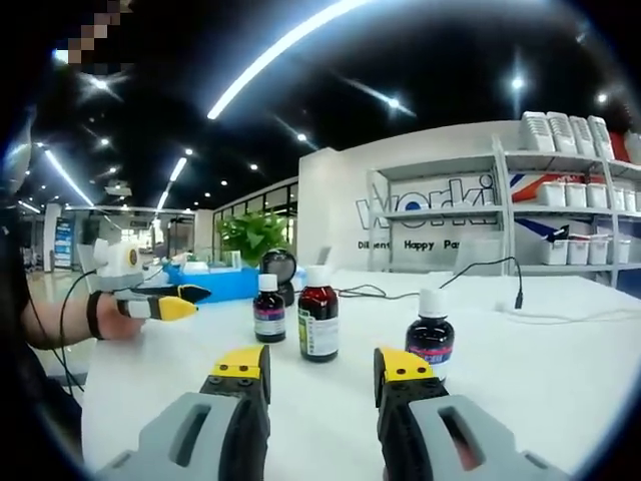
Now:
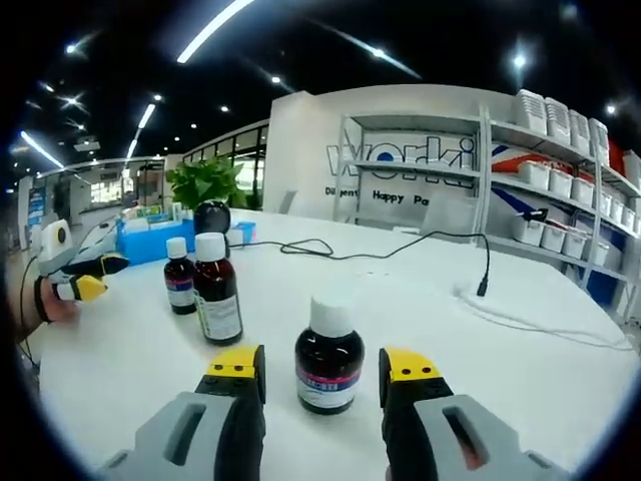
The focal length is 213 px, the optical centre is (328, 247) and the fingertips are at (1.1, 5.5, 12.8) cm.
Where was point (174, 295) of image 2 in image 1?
[264, 324]
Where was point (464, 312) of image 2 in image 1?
[507, 322]
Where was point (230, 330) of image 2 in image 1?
[334, 347]
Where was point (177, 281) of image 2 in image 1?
[270, 311]
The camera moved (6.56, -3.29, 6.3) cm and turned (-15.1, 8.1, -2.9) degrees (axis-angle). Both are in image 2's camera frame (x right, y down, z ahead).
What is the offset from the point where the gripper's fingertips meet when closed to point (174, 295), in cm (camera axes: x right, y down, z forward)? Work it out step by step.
Same point in image 1: (264, 324)
Lens distortion: too large to triangulate
Depth ~ 21.8 cm
Right of the camera ~ -20.0 cm
Down from the camera ~ 6.2 cm
Offset = (right, down, depth) - fingertips = (-20.0, 6.2, 21.8) - (1.1, 5.5, 12.8) = (-21.1, 0.7, 9.0) cm
Is that point where the fingertips would close? no
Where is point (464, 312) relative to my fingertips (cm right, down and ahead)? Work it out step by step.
Same point in image 1: (507, 322)
Lens distortion: too large to triangulate
Depth ~ 27.4 cm
Right of the camera ~ 21.3 cm
Down from the camera ~ 10.1 cm
Offset = (right, down, depth) - fingertips = (21.3, 10.1, 27.4) - (1.1, 5.5, 12.8) = (20.2, 4.6, 14.6) cm
Is that point where the fingertips would close? no
